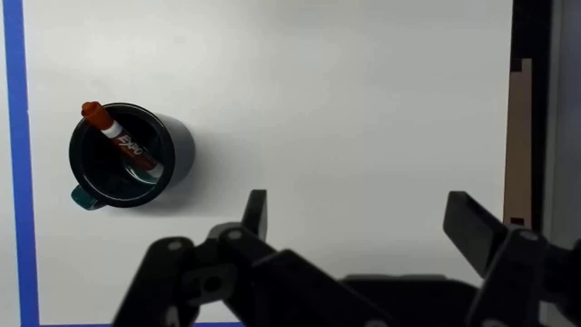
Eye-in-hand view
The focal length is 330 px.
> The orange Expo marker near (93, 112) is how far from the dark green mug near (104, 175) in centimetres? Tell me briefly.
About 8.0 cm.
